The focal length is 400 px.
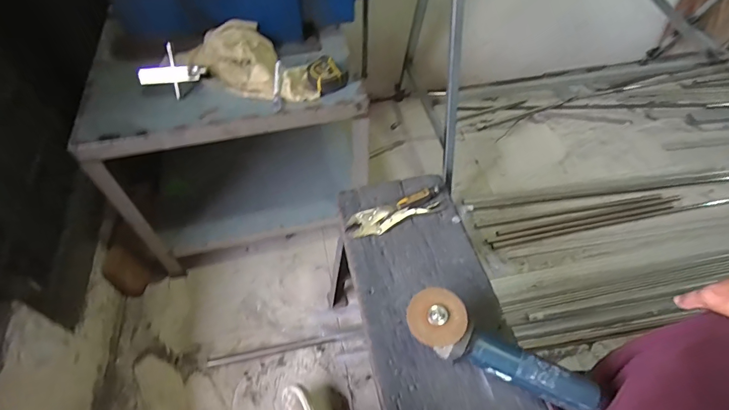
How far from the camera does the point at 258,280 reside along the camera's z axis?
46.17 inches

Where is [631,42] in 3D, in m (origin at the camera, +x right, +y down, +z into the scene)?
(1.066, -0.651, 1.600)

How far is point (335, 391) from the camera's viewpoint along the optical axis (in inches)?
39.91

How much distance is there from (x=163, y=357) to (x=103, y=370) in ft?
0.451

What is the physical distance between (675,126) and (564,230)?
73.2 cm

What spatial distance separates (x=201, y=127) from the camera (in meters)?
0.821

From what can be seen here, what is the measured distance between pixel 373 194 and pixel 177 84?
1.539 feet

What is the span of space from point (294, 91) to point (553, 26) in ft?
4.085

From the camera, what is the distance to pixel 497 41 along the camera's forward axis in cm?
165.0

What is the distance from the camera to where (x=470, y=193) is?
4.479ft

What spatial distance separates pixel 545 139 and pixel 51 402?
5.414 feet

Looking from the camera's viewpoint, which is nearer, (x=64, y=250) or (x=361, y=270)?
(x=361, y=270)

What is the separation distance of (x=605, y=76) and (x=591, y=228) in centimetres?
79.7

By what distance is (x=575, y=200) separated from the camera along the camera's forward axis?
4.341 feet

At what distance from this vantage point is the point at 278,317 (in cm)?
110.8

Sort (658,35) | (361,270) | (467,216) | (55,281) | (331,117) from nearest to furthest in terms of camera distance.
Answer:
(361,270)
(331,117)
(55,281)
(467,216)
(658,35)

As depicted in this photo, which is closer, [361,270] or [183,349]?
[361,270]

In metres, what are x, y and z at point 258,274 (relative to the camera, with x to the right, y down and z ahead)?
(-0.314, 0.207, 1.187)

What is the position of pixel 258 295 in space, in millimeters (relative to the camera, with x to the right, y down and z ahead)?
(-304, 259, 1141)

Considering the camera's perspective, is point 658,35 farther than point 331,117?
Yes

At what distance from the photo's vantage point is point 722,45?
1645mm

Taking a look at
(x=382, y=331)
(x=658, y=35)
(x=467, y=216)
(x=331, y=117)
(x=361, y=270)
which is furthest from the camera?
(x=658, y=35)

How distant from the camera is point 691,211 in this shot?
4.293 ft
